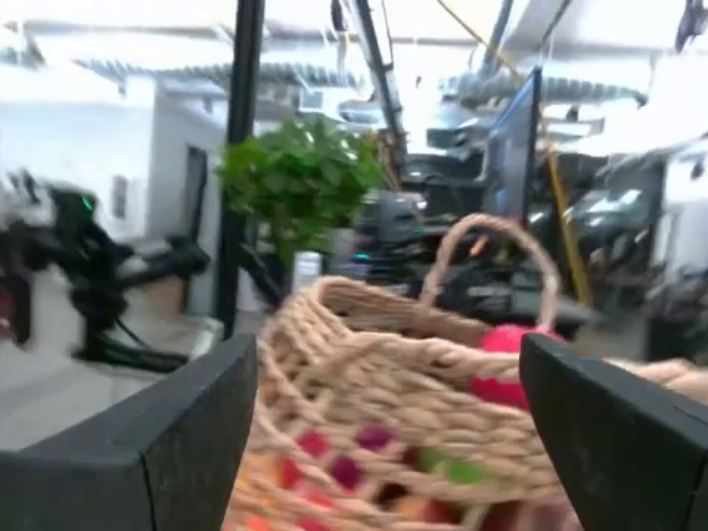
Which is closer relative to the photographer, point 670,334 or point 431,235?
point 431,235

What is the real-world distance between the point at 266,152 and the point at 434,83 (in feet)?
15.578

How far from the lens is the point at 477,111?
16.688 feet

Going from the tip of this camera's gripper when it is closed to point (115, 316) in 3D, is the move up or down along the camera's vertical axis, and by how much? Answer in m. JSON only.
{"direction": "down", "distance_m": 0.071}

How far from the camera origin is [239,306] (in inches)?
31.42

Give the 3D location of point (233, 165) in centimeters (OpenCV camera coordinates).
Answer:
(-16.7, -13.8, 66.6)

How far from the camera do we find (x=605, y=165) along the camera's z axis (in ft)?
16.630

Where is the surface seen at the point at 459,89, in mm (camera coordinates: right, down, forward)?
(1091, -1820, 4955)

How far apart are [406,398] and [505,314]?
38.4 centimetres

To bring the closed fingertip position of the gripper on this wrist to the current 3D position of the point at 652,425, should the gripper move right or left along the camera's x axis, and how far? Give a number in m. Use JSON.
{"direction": "right", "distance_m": 0.032}

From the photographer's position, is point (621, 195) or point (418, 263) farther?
point (621, 195)

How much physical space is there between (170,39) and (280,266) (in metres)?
5.383

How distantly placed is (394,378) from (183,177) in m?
5.903

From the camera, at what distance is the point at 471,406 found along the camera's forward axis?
0.228m

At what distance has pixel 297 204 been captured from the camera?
62.3 centimetres

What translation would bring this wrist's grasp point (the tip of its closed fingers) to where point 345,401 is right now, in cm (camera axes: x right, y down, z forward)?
(-1.4, 5.2, 14.0)

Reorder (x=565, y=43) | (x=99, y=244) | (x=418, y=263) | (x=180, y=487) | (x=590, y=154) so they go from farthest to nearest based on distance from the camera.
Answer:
(x=590, y=154), (x=565, y=43), (x=99, y=244), (x=418, y=263), (x=180, y=487)

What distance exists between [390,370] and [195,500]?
0.181 m

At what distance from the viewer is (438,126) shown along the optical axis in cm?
512.5

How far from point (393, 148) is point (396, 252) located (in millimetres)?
4636

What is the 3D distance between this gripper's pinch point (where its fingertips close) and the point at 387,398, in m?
0.142

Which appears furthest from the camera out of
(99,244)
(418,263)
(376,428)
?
(99,244)

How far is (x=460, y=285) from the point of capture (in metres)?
0.581

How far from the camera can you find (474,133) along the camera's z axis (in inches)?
202.89

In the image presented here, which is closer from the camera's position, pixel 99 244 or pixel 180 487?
pixel 180 487

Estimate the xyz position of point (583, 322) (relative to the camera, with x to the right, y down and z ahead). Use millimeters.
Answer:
(495, 123, 1029)

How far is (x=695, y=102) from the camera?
4.429 meters
